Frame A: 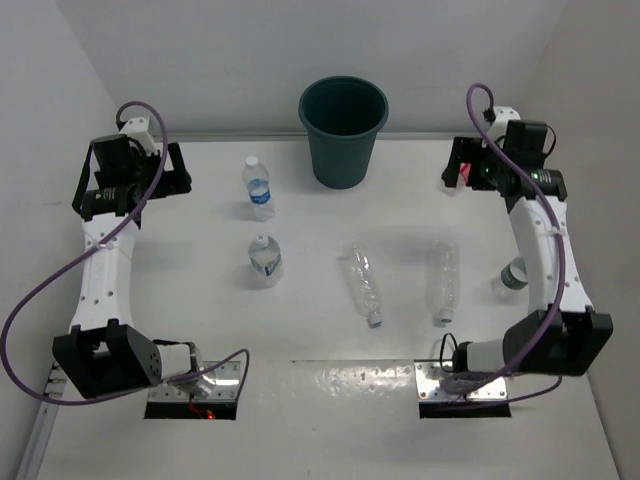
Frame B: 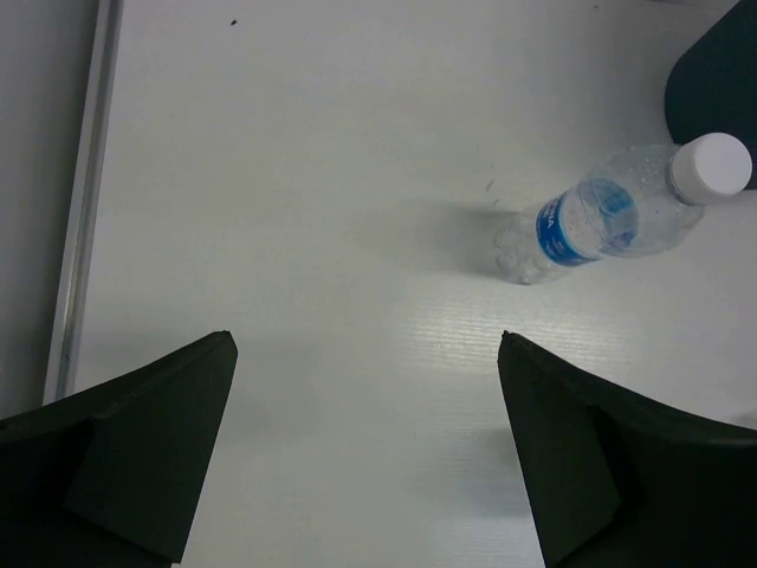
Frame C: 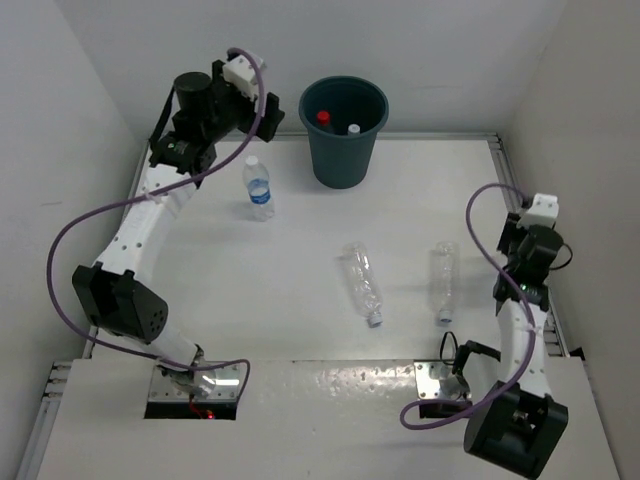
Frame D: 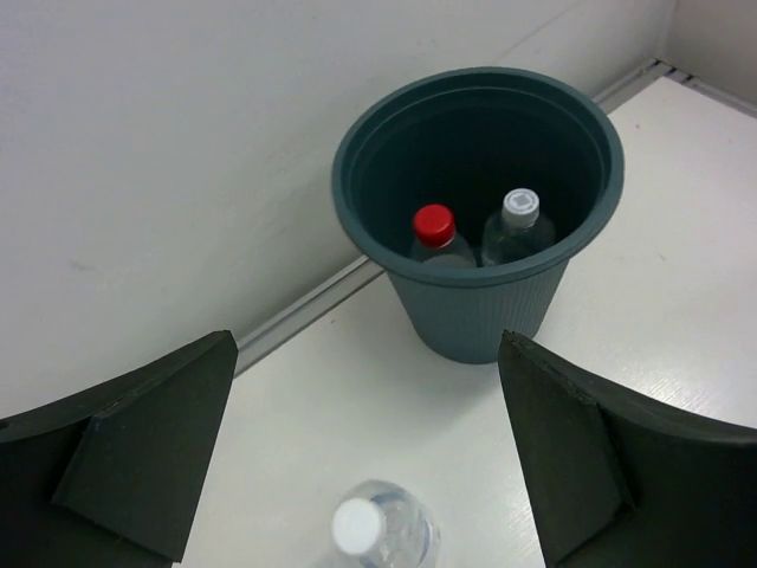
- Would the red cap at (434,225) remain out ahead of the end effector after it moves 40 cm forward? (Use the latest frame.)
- No
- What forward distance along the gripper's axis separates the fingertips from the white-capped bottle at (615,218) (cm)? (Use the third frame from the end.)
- Moving straight along its axis, the tool tip reaches the level of the white-capped bottle at (615,218) after 11.6 cm.
